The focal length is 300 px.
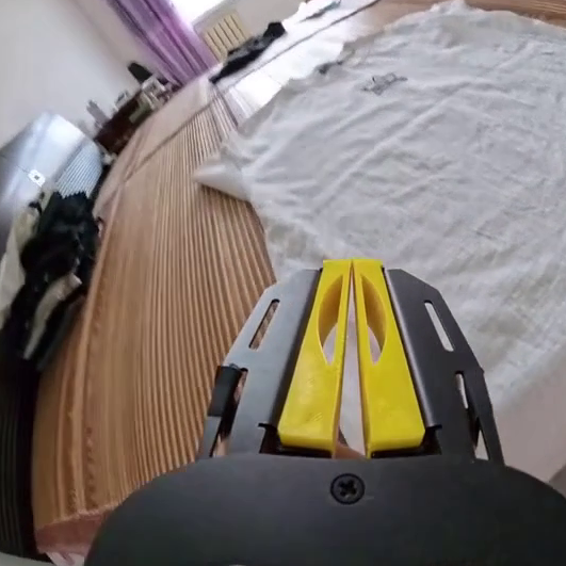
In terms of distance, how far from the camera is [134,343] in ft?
1.890

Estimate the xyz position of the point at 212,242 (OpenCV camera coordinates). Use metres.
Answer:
(-0.137, -0.076, 0.580)

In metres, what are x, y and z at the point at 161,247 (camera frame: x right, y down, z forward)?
(-0.293, -0.080, 0.703)

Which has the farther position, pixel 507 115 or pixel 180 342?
pixel 180 342

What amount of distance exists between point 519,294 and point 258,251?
374 mm

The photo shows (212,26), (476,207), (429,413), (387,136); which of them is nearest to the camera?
(429,413)

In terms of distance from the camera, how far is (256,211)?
1.733 feet

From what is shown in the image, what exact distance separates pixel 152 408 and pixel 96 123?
3.011 metres

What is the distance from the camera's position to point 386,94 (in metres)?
0.513

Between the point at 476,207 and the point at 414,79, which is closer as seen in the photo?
the point at 476,207

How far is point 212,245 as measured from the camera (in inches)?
22.66

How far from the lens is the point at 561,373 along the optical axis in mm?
181

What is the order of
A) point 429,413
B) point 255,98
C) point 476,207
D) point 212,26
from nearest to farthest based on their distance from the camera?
point 429,413, point 476,207, point 255,98, point 212,26

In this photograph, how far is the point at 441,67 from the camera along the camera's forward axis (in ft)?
1.533

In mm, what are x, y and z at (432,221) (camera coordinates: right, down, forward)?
(177, -74, 327)

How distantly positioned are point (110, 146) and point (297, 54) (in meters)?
2.230

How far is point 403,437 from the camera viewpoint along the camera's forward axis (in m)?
0.061

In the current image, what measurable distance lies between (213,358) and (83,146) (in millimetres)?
2481

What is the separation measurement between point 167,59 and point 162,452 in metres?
5.116

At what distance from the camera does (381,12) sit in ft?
2.726

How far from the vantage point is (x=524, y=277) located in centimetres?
23.2

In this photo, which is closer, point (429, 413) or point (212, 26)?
point (429, 413)

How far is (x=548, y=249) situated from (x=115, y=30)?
18.166 ft
